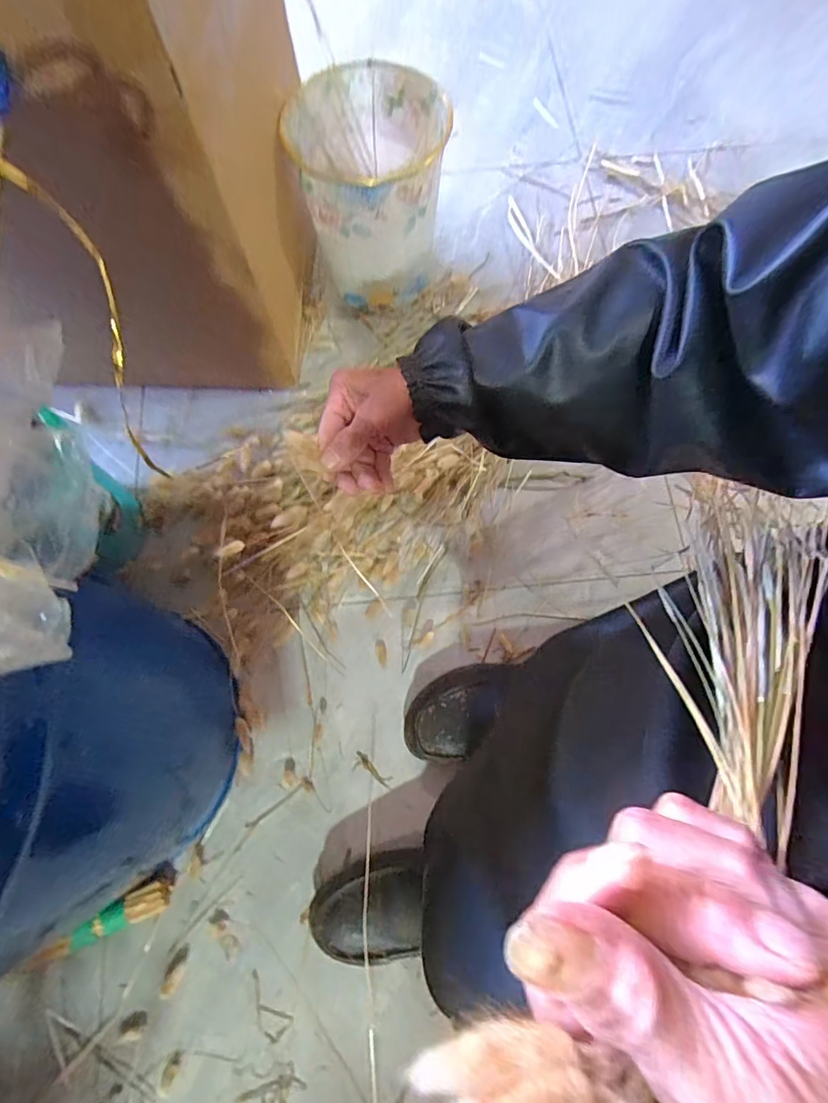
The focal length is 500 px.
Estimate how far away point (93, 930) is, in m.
0.560
